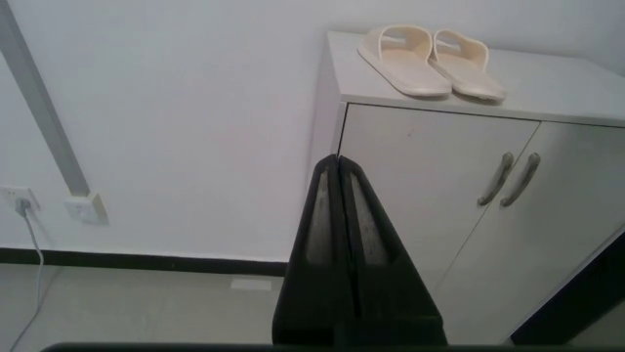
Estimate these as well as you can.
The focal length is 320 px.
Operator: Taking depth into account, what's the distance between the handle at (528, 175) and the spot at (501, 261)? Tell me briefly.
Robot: Around 23.9 cm.
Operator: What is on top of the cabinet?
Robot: A pair of light-coloured slippers.
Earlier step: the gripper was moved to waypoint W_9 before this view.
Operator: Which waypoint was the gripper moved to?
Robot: Waypoint W_9.
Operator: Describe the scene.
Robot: A white cabinet with two curved grey handles stands against a white wall, with a pair of pale slippers on top. To the left, a cable is plugged into a wall socket above a dark baseboard and a pale floor. A black gripper reaches into the view from the bottom.
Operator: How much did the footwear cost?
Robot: The photo can't show what it cost, so I can't tell.
